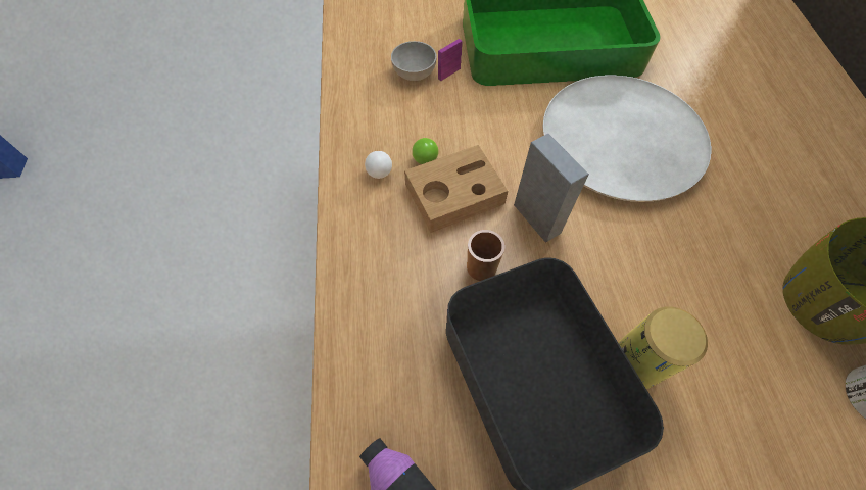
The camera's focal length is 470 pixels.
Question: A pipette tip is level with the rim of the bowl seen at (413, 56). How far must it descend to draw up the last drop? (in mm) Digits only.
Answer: 36

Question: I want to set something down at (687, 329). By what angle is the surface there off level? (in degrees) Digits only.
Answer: 0

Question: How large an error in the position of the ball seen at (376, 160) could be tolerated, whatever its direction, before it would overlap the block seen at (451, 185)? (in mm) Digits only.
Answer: 26

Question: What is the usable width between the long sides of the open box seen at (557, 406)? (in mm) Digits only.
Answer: 168

